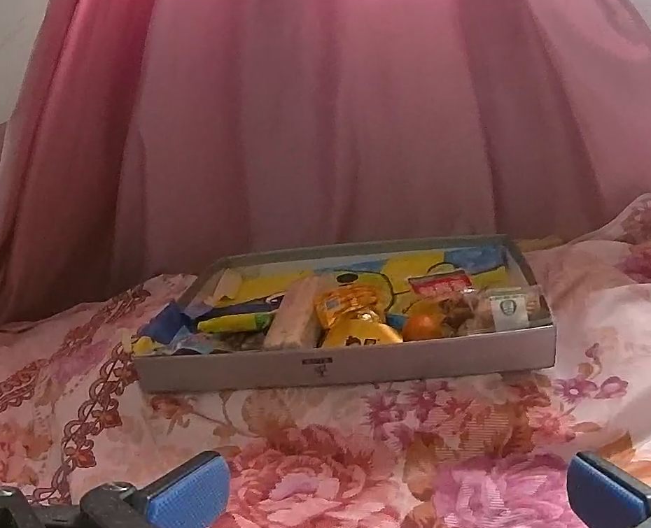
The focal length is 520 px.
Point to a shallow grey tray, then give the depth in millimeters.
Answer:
(350,370), 396 millimeters

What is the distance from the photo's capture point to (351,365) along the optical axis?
0.394 meters

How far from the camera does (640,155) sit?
0.539 meters

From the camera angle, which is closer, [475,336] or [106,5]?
[475,336]

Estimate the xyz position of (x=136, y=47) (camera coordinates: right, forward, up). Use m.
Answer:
(-0.299, 0.730, 0.339)

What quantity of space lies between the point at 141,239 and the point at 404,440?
0.580 meters

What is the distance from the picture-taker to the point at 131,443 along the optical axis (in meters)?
0.400

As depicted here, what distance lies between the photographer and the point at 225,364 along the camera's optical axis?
16.21 inches

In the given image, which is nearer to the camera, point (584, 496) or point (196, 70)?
point (584, 496)

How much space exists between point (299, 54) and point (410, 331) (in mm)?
547

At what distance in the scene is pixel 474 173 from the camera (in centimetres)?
73.9

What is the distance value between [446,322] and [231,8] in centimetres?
60.6

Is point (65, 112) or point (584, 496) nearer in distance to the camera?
point (584, 496)

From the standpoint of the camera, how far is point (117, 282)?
2.744 feet

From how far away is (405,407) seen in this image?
1.228 feet

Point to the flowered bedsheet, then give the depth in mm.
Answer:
(637, 408), 328 mm

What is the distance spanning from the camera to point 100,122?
0.747 meters

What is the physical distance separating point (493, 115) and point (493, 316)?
45.5 cm

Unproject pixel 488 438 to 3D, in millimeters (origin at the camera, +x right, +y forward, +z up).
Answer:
(117, 350, -126)
